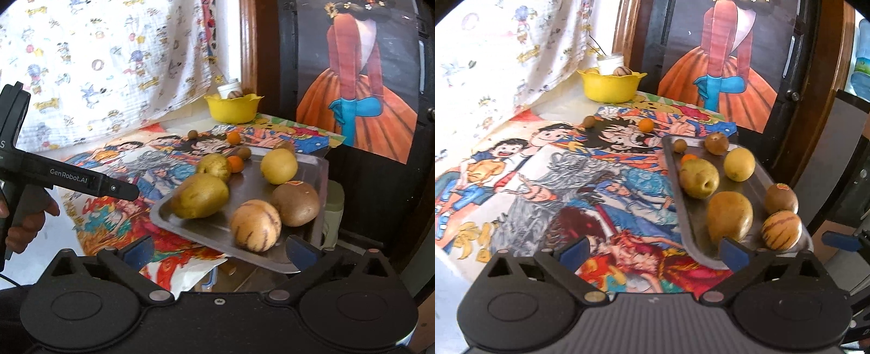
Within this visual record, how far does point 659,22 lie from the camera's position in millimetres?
688

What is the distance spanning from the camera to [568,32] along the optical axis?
38.3 centimetres

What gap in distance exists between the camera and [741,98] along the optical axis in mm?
862

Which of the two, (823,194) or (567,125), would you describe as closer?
(567,125)

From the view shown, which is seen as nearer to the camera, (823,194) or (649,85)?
(823,194)

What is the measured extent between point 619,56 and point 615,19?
234 millimetres

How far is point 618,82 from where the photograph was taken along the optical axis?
50.4 cm

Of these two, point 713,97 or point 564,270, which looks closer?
point 564,270

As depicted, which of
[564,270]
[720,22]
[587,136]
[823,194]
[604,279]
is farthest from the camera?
[720,22]

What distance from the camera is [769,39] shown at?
647 mm

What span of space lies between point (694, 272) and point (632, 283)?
6.3 centimetres

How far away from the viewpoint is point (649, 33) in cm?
72.8

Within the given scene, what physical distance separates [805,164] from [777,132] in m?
0.293

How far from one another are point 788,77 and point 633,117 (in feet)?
2.873

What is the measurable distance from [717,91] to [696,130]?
55.2 centimetres

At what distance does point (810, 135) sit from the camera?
68.0 cm

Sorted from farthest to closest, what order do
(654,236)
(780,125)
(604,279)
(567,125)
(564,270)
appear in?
(780,125), (567,125), (654,236), (604,279), (564,270)

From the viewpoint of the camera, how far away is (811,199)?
639 millimetres

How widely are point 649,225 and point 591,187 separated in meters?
0.090

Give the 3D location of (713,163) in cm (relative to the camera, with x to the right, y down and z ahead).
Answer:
(11.0, -4.7, 36.6)

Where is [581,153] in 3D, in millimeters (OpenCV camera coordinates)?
(-121, -59, 316)

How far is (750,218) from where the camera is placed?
0.647 ft

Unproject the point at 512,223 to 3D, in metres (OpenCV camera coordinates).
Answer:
(-0.150, 0.037, 0.173)
